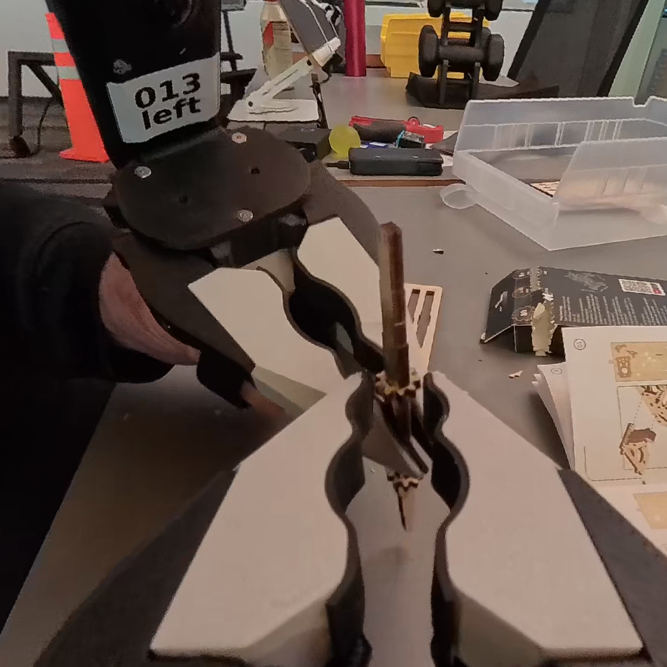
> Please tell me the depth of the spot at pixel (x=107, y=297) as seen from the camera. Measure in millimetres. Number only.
263
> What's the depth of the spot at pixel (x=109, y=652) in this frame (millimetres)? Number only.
60
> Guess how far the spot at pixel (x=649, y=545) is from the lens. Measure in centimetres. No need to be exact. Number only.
7
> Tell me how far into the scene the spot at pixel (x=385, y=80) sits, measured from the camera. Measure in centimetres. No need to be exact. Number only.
150
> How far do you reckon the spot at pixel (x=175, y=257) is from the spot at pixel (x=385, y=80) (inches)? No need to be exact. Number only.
59
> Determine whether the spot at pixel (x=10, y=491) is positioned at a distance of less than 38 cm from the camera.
yes
